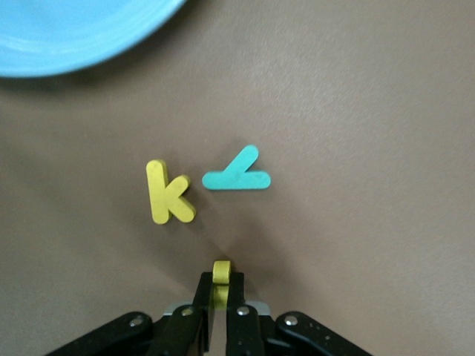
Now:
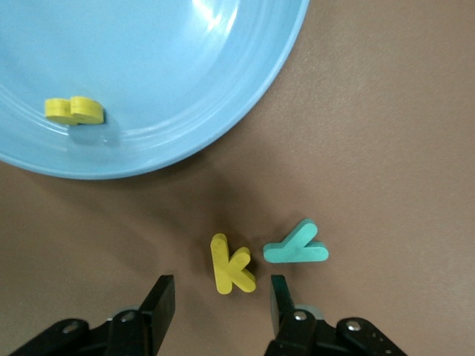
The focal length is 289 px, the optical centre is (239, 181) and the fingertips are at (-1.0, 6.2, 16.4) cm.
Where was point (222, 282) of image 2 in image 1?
[158, 210]
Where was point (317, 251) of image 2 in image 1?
[258, 177]
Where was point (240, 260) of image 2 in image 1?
[177, 186]
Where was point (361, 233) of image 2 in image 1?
[305, 159]
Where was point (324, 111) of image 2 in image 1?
[267, 30]
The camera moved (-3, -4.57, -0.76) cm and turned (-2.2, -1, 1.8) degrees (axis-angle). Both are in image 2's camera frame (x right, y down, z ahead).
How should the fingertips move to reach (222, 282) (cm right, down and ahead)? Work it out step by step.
In image 1: (158, 210)
Lens distortion: small
Without the rotation = (158, 210) rotated by (2.2, 1, -1.8) degrees = (164, 201)
Shift in y = 201 - 282 = -81 px
Pixels from centre = 201 - 181 = 20 px
Depth = (focal length · move down - pixels from centre · move ahead) / shift = (289 · (-4.57) - 20 · (-0.76)) / (-81) = (-1320.73 - (-15.2)) / (-81) = -1305.53 / (-81) = 16.1 cm
Right of the camera = (x - centre x) · depth / focal length = (222 - 239) · 16.1 / 289 = -0.9 cm
Down from the camera = (y - centre y) · depth / focal length = (282 - 181) · 16.1 / 289 = 5.6 cm
Offset = (right, down, depth) - fingertips = (-0.9, 5.6, 16.1) - (-1.0, 6.2, 16.4) = (0.1, -0.6, -0.3) cm
If I closed now, would that point be between the fingertips? yes
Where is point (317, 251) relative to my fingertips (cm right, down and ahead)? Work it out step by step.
In image 1: (258, 177)
Lens distortion: small
Without the rotation = (258, 177) rotated by (2.2, 1, -1.8) degrees = (263, 165)
Shift in y = 165 - 251 = -86 px
Pixels from centre = 165 - 181 = -16 px
Depth = (focal length · move down - pixels from centre · move ahead) / shift = (289 · (-4.57) - (-16) · (-0.76)) / (-86) = (-1320.73 - 12.16) / (-86) = -1332.89 / (-86) = 15.5 cm
Right of the camera = (x - centre x) · depth / focal length = (317 - 239) · 15.5 / 289 = 4.2 cm
Down from the camera = (y - centre y) · depth / focal length = (251 - 181) · 15.5 / 289 = 3.8 cm
Offset = (right, down, depth) - fingertips = (4.2, 3.8, 15.5) - (-1.0, 6.2, 16.4) = (5.2, -2.4, -0.9) cm
If I closed now, would that point be between the fingertips? no
